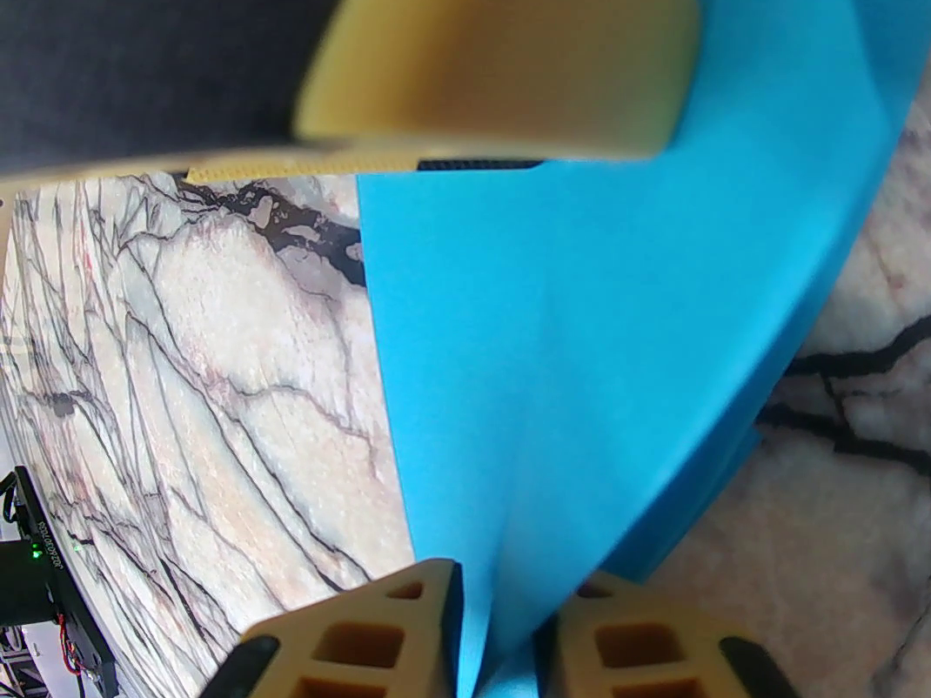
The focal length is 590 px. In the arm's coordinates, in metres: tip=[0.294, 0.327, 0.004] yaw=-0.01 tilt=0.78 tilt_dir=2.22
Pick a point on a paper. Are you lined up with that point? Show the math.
Paper: at (586, 332)
Where the gripper would land if it went straight down: (517, 576)
Offset right in the image ≈ 0.012 m
Offset up in the image ≈ 0.041 m
Image right, in the arm's axes = (cos(yaw), sin(yaw)) = (cos(-0.01), sin(-0.01)) = (1.000, -0.010)
Image up, in the arm's axes = (-sin(yaw), cos(yaw)) = (0.010, 1.000)
Move = offset right · image right + offset up · image up = 0.012 · (1.000, -0.010) + 0.041 · (0.010, 1.000) = (0.012, 0.041) m
Goal = tip + move = (0.294, 0.327) + (0.012, 0.041) = (0.306, 0.368) m
Distance to move = √(0.012² + 0.041²) = 0.043 m
Lined up (within 0.02 m)? 0.043 ≥ 0.02, so no
